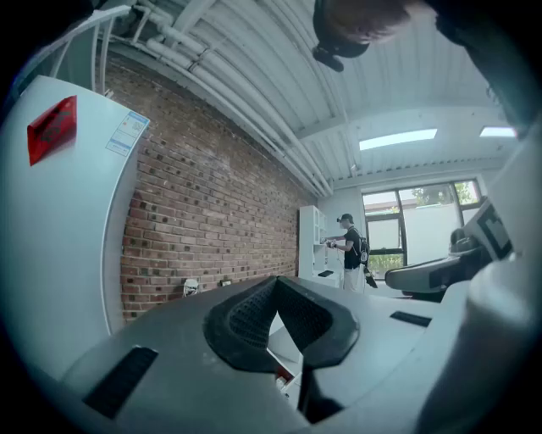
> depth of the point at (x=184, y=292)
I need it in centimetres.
Estimated at 65 cm.
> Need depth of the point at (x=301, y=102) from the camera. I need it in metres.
1.29 m from the camera.
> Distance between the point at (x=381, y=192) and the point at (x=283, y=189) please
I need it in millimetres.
Straight line: 2725 mm.
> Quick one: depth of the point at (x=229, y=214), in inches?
It's 45 in away.
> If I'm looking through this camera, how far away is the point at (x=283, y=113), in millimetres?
1466 mm.
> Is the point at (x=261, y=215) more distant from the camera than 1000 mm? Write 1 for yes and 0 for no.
1
